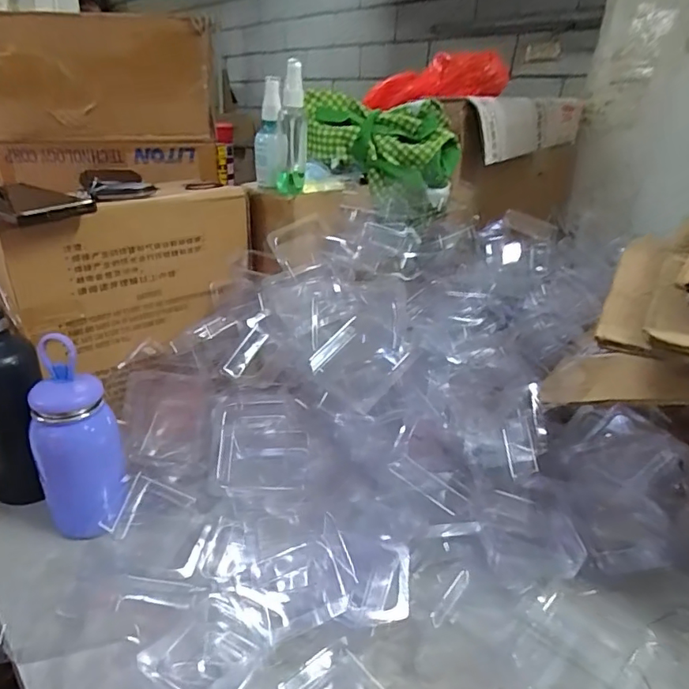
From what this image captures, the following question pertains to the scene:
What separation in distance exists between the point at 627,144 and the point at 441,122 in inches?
16.28

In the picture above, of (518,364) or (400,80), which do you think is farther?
(400,80)

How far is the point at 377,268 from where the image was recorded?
2.022 ft

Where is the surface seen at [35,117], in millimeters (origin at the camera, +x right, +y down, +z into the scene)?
(-454, -331, 740)

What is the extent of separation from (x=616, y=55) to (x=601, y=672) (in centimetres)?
91.6

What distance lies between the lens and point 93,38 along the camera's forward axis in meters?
0.730

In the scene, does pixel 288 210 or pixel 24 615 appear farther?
pixel 288 210

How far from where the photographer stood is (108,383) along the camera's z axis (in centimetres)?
59.7

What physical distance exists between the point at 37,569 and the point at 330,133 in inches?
24.09

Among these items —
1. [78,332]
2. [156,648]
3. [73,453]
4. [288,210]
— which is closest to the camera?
[156,648]

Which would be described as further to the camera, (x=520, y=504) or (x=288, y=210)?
(x=288, y=210)

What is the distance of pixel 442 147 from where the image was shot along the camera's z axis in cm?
68.5

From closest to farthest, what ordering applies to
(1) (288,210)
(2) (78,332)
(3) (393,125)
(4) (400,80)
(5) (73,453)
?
(5) (73,453) < (2) (78,332) < (1) (288,210) < (3) (393,125) < (4) (400,80)

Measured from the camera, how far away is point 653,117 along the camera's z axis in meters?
0.904

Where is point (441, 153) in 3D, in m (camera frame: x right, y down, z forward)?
(0.118, -0.239, 0.690)

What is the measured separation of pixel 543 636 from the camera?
406mm

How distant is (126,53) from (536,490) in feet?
2.619

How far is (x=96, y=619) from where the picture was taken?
1.255 ft

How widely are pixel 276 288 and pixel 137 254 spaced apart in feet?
0.536

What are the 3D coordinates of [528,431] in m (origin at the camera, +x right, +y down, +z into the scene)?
(0.170, 0.083, 0.502)

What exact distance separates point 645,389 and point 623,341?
0.264ft

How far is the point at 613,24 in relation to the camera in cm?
90.8

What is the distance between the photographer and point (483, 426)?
49.4cm
